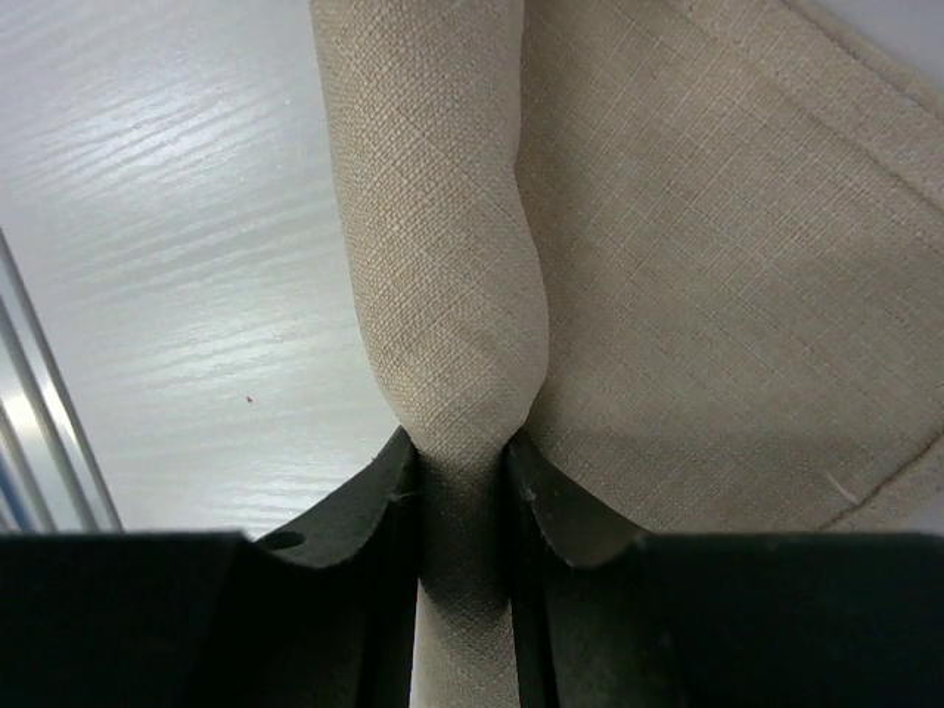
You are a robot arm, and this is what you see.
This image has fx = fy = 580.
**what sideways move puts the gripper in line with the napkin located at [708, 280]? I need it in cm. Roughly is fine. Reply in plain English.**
Centering the tool tip on the napkin located at [708, 280] calls for a sideways translation of 5 centimeters right.

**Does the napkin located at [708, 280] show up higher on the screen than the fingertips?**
Yes.

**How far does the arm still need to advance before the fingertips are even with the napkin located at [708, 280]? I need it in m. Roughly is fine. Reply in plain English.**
The remaining forward travel before the fingers are even with the napkin located at [708, 280] is 0.01 meters.

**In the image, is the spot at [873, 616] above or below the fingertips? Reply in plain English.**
The spot at [873, 616] appears below the fingertips in the image.

